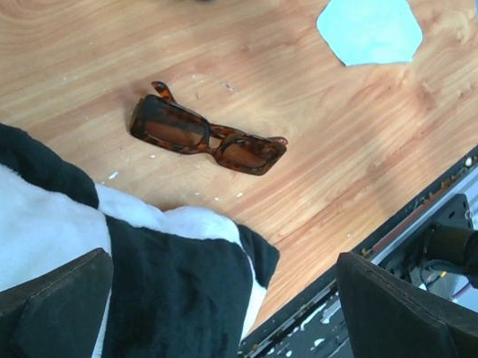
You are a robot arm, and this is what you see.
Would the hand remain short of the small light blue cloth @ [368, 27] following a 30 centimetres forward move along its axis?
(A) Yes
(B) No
(A)
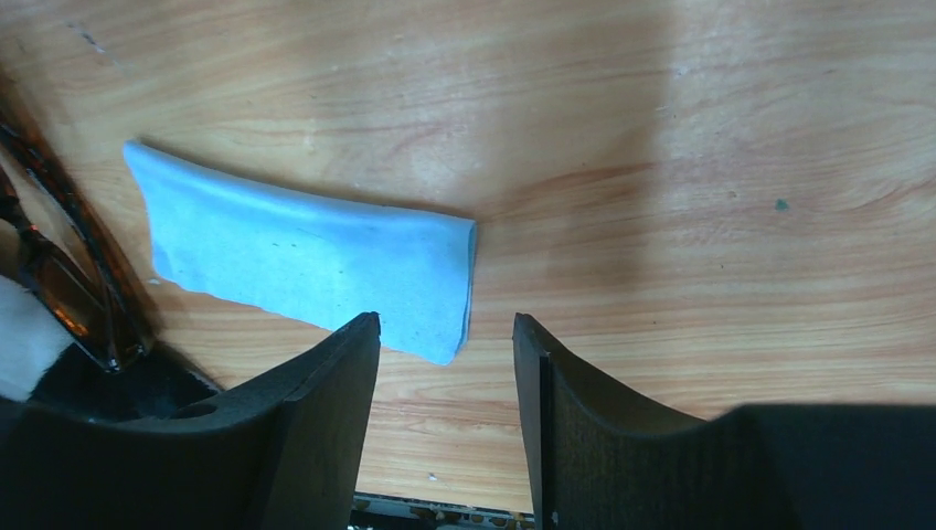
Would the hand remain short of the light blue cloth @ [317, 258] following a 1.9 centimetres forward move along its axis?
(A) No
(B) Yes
(B)
